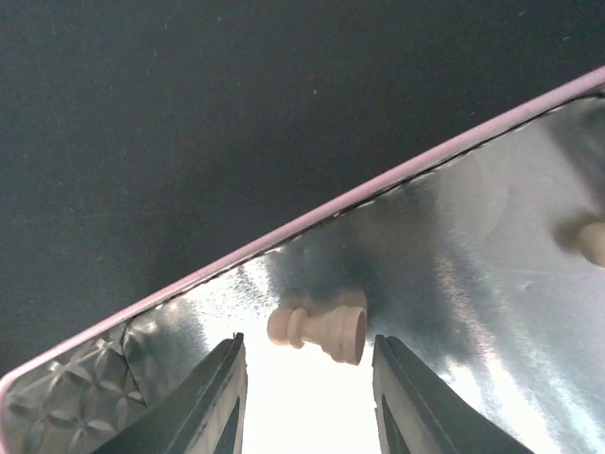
What is the distance between the camera and the spot at pixel x=32, y=205 (centimetres)?
14.2

From the spot at pixel x=136, y=359, how far is the spot at pixel x=32, y=205 (centimetres)?
7.3

Tell me if the spot at pixel x=108, y=286 is beyond 9.2 cm from the camera. Reply YES or NO.
YES

